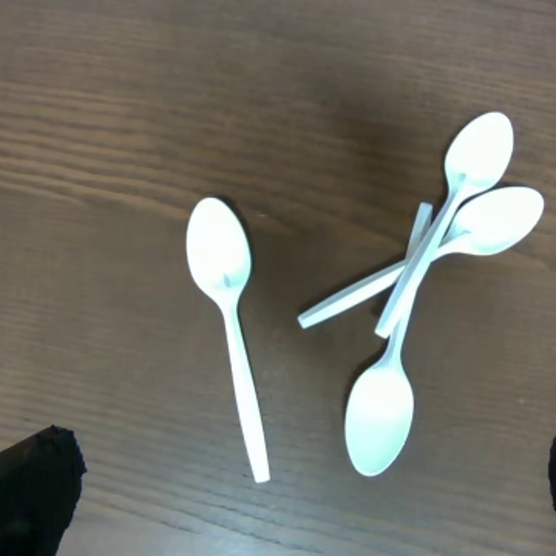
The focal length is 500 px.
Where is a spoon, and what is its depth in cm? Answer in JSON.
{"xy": [218, 252], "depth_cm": 30.3}
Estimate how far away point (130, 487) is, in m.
0.282
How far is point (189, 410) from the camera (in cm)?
29.2
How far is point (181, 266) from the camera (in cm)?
31.2
